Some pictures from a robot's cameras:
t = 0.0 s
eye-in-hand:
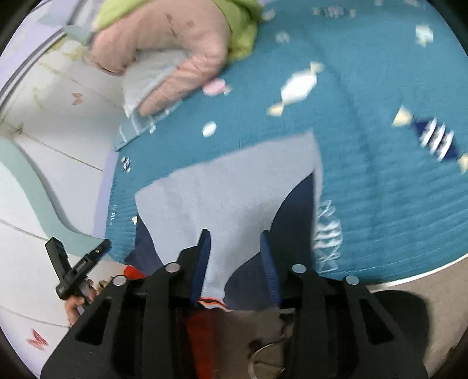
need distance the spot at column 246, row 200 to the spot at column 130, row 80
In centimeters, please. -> 61.7
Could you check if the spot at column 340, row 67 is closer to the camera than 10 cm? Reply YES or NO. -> NO
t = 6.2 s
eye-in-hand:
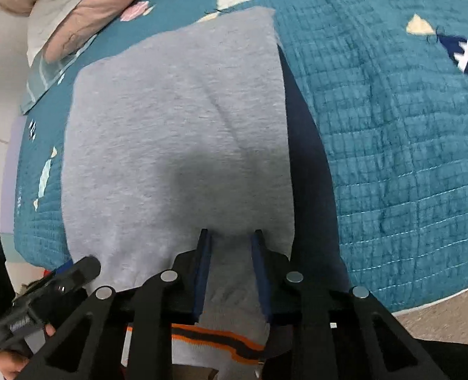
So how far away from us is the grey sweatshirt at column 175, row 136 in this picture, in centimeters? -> 14.3
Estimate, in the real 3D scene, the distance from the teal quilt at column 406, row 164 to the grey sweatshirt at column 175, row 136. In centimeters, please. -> 15.9
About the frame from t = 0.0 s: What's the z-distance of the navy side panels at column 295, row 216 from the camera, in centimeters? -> 23.0
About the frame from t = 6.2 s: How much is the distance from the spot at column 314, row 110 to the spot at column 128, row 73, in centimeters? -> 16.3
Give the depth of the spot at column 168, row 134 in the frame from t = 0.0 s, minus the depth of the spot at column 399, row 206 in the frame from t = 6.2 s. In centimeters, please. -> 43.3
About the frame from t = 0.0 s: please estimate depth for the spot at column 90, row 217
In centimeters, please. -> 60.8
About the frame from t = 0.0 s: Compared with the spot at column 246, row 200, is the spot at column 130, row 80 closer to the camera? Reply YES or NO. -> NO
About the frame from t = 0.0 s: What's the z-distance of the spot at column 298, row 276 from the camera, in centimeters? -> 7.1
